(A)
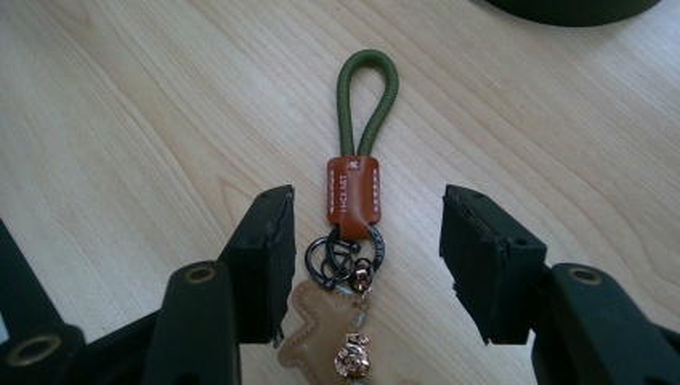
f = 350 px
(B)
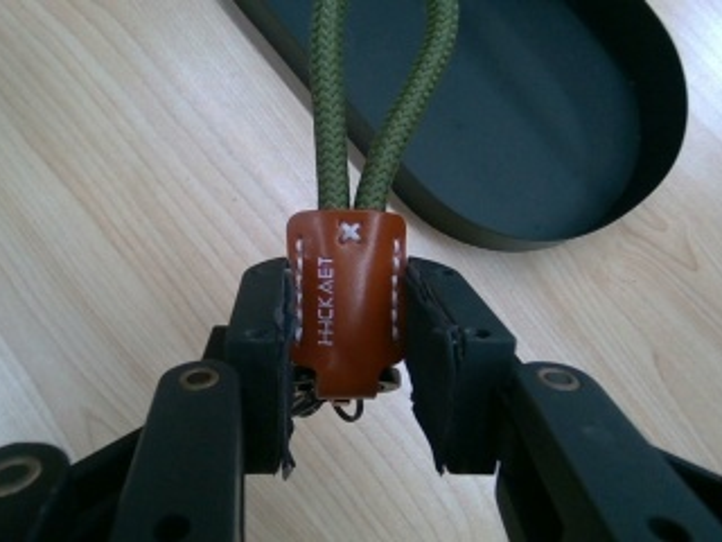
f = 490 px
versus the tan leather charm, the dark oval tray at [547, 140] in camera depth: farther
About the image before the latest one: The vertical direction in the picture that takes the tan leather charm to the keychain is down.
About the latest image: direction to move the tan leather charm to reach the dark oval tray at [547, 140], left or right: right
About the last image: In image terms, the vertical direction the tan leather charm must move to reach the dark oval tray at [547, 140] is up.
